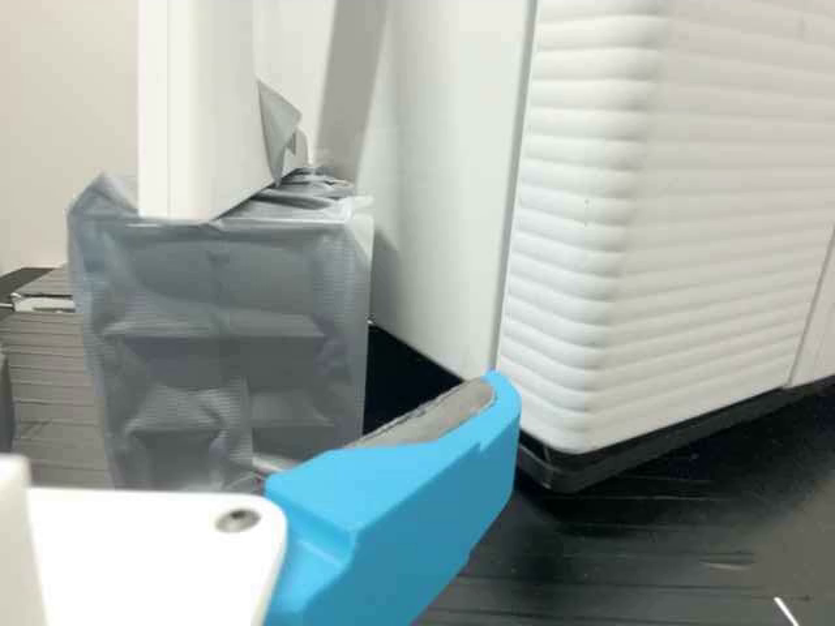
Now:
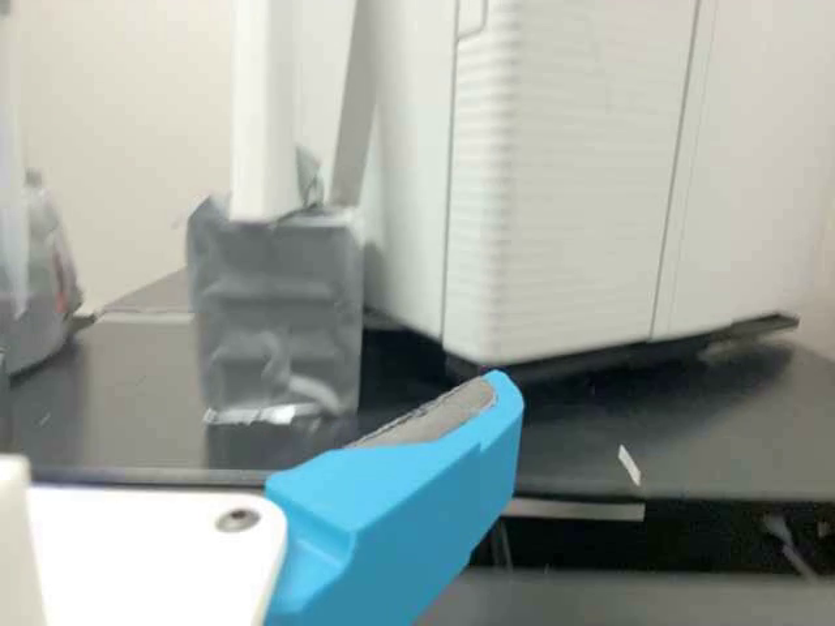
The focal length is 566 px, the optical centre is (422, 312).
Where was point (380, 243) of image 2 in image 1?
[390, 233]
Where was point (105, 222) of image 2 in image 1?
[38, 169]
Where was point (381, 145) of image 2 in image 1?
[395, 85]
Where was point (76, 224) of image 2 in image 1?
[3, 171]
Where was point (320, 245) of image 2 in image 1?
[299, 258]
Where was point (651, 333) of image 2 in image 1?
[791, 379]
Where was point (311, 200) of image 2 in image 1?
[287, 167]
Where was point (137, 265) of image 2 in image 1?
hidden
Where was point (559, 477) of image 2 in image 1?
out of view
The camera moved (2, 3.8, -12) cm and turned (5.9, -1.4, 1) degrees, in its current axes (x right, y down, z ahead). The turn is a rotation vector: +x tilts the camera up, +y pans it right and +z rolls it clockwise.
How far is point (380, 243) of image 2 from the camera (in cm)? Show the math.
In image 1: (390, 233)
Lens distortion: small
With the camera's turn undone = (390, 233) rotated by (-5.9, 1.4, -1) degrees = (403, 292)
Disparity in y = 292 - 243 = 49 px
Pixels from centre = 292 - 312 = -20 px
Depth = (focal length * move down - pixels from centre * move ahead) / disparity = (566 * 3.8 - (-20) * (-12)) / 49 = (2150.8 - 240) / 49 = 1910.8 / 49 = 39.0 cm
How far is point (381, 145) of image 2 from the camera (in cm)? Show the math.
In image 1: (395, 85)
Lens distortion: small
With the camera's turn undone = (395, 85) rotated by (-5.9, 1.4, -1) degrees = (406, 151)
Disparity in x = 406 - 381 = 25 px
Pixels from centre = 406 - 422 = -16 px
Depth = (focal length * move right - pixels from centre * move ahead) / disparity = (566 * 2 - (-16) * (-12)) / 25 = (1132 - 192) / 25 = 940 / 25 = 37.6 cm
